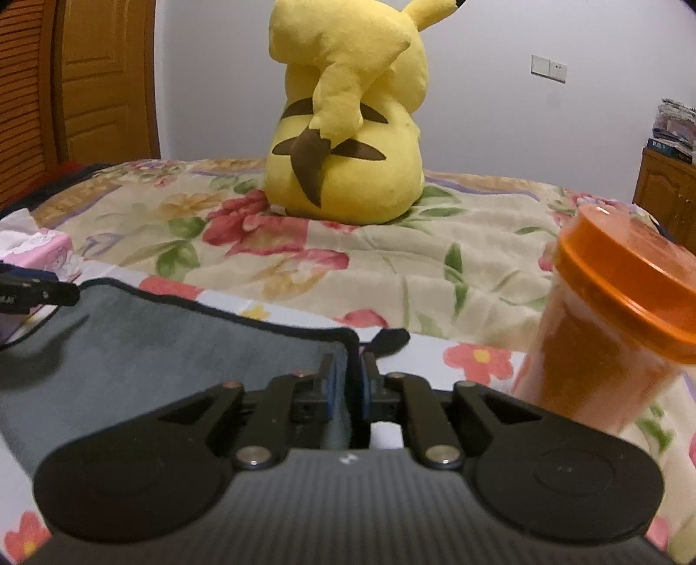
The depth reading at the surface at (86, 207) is 481 millimetres.
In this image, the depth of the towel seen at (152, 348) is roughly 197 millimetres.
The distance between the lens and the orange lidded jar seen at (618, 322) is 73 millimetres.
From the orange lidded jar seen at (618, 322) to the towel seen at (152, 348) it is 258 millimetres.
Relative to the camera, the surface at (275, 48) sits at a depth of 346 millimetres.
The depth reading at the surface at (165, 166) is 711 millimetres.
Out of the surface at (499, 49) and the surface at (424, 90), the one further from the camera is the surface at (499, 49).
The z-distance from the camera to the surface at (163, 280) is 283 millimetres.
